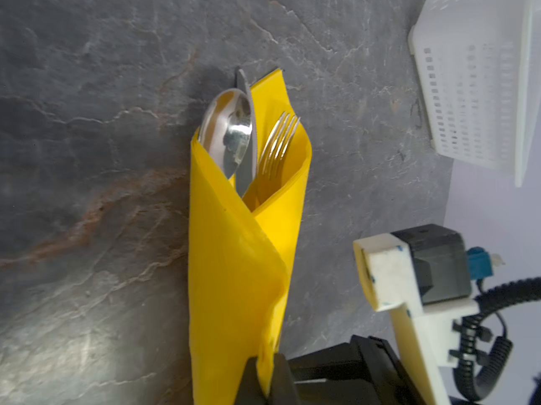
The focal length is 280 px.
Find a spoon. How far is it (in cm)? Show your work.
Location: (225, 132)
Edge pixels: (202, 123), (250, 139)
Size in the image = √((250 − 202)² + (139 − 123)²) = 51 px
Real size ≈ 2.7 cm
Depth = focal length × real size / size in the image = 280 × 2.7 / 51 = 14.8 cm
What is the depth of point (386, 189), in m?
0.326
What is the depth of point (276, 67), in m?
0.182
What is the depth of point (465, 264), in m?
0.131
